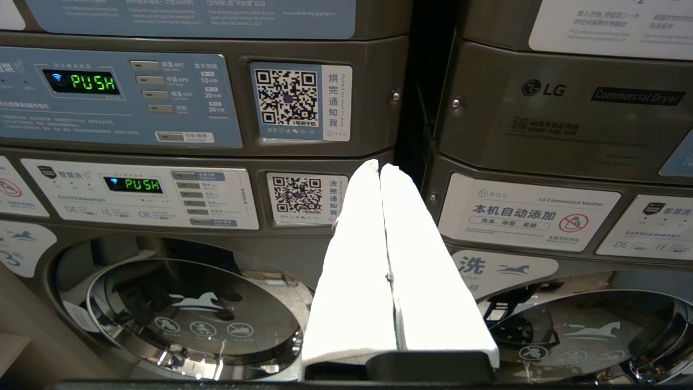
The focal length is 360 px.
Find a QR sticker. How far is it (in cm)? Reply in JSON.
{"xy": [287, 87], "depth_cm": 35.4}
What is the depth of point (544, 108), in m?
0.346
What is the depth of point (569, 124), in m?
0.353
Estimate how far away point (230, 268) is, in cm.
57.6
